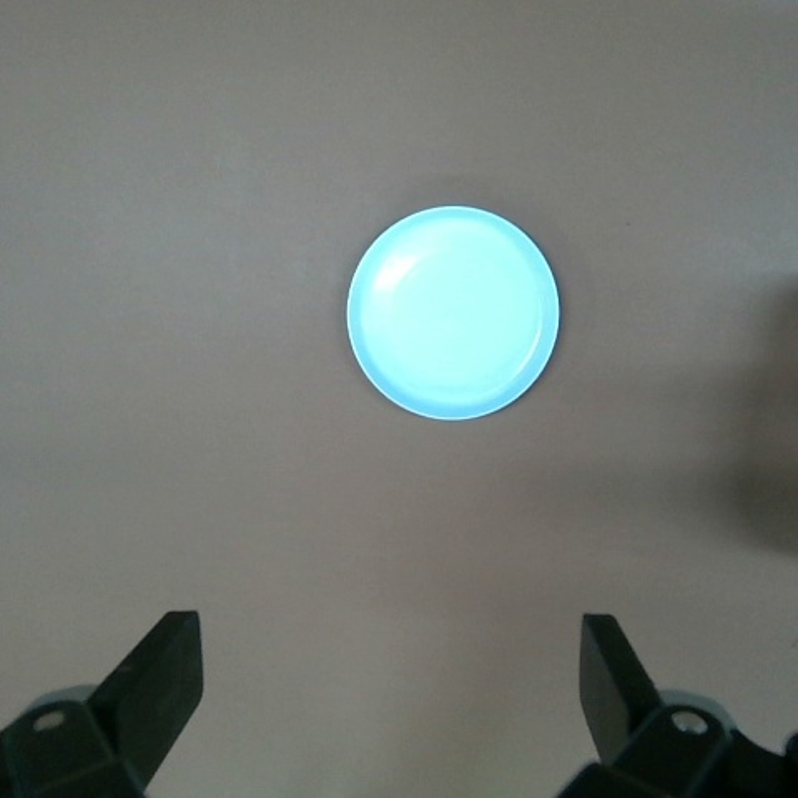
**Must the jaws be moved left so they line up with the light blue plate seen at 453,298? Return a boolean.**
false

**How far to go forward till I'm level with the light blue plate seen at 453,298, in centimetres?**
42.2 cm

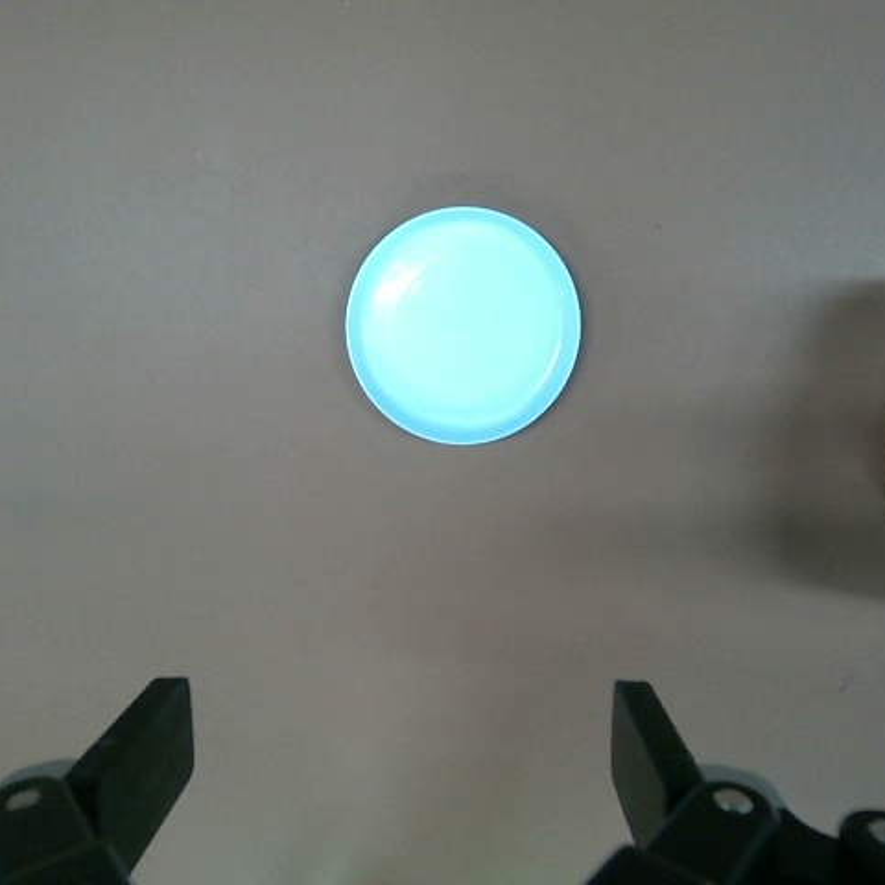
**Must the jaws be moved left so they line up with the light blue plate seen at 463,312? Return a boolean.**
false

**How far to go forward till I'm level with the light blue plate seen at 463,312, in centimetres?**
42.4 cm

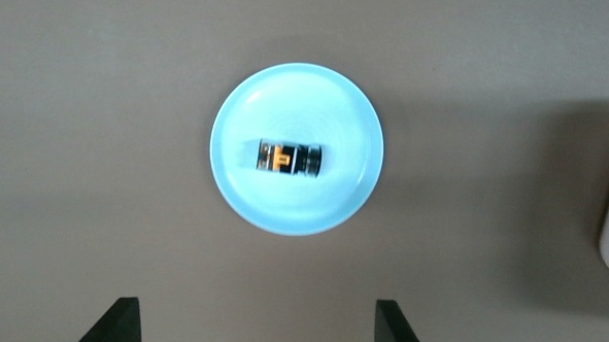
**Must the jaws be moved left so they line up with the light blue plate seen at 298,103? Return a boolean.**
false

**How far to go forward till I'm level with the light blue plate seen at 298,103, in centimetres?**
27.8 cm

